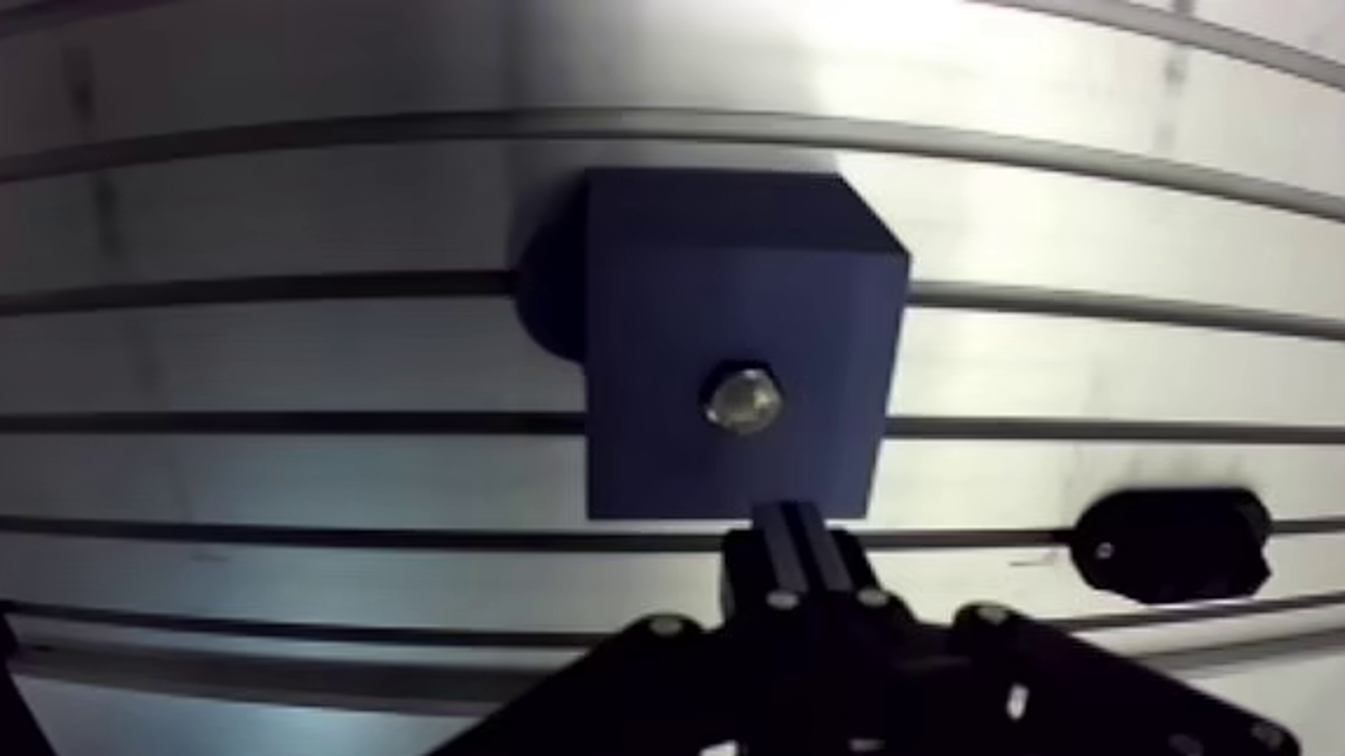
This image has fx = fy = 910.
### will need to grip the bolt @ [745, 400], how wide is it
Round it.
Just about 2 centimetres.

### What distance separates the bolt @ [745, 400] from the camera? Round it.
Maybe 21 centimetres.

